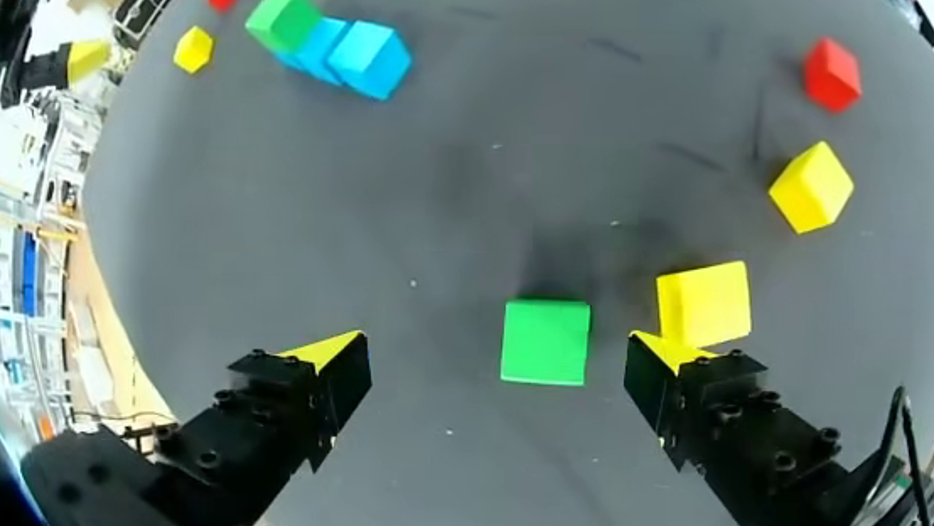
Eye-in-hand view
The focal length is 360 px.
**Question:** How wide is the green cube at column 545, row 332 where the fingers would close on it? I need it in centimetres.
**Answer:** The true width of the green cube at column 545, row 332 is 2.9 cm.

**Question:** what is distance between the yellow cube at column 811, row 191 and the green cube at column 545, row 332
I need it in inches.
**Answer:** Going straight from the yellow cube at column 811, row 191 to the green cube at column 545, row 332 covers 5.3 in.

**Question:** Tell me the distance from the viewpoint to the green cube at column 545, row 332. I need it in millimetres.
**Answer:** Along the camera's viewing axis, the green cube at column 545, row 332 is 119 mm out.

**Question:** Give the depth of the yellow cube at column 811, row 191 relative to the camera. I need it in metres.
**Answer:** The estimated depth of the yellow cube at column 811, row 191 from the camera is 0.117 m.

